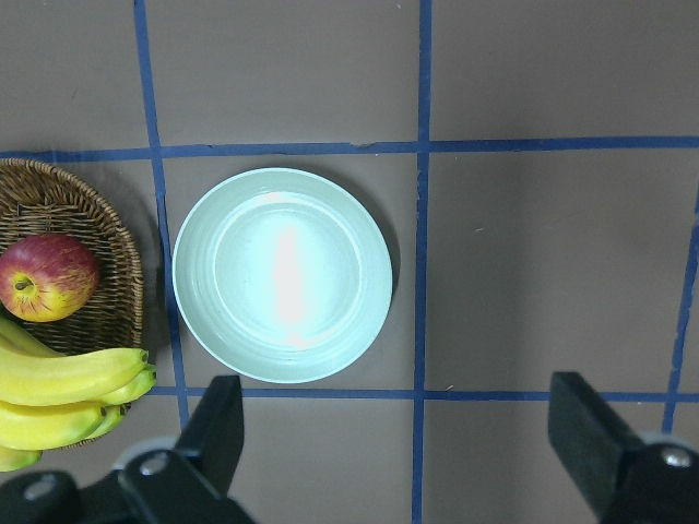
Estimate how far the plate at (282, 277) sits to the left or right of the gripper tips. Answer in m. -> 0.088 meters left.
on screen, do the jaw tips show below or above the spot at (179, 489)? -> Above.
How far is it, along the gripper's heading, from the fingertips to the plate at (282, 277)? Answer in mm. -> 307 millimeters.
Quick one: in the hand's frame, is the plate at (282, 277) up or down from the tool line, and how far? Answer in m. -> 0.042 meters down.
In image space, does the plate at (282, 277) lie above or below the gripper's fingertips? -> Above.
